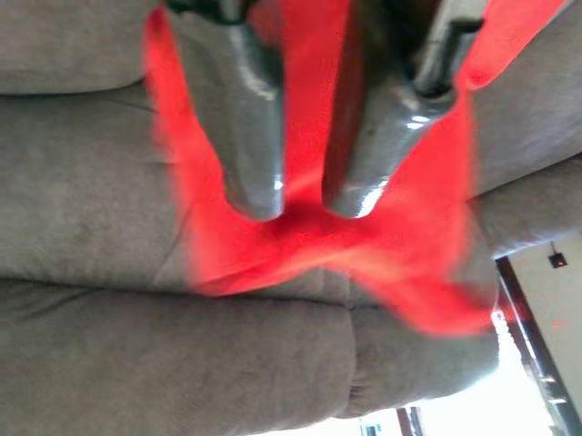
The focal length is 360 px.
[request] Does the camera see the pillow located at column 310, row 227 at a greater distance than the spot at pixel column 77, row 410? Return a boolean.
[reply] false
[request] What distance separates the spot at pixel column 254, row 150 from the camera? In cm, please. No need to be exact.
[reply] 6 cm
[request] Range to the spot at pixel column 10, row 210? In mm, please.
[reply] 370 mm
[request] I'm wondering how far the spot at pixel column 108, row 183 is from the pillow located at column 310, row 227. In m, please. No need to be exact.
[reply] 0.39 m
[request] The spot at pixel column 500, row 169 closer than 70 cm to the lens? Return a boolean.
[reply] false
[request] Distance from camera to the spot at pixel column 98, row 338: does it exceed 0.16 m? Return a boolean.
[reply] true
